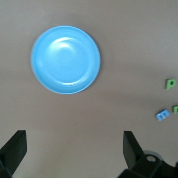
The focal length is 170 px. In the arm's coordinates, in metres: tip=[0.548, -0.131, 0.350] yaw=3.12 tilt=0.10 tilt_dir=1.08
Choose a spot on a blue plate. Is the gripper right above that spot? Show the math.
Blue plate: pixel (66, 58)
Going straight down, the gripper lands at: (86, 78)
Offset right in the picture ≈ -0.060 m
Offset up in the picture ≈ 0.062 m
Picture right, in the arm's axes = (cos(yaw), sin(yaw)) = (cos(3.12), sin(3.12)) = (-1.000, 0.022)
Picture up, in the arm's axes = (-sin(yaw), cos(yaw)) = (-0.022, -1.000)
Move = offset right × picture right + offset up × picture up = -0.060 × (-1.000, 0.022) + 0.062 × (-0.022, -1.000) = (0.059, -0.063) m
Goal = tip + move = (0.548, -0.131) + (0.059, -0.063) = (0.607, -0.194) m
Length of the move = √(0.059² + (-0.063)²) = 0.086 m
Lined up (within 0.02 m)? 0.086 ≥ 0.02, so no
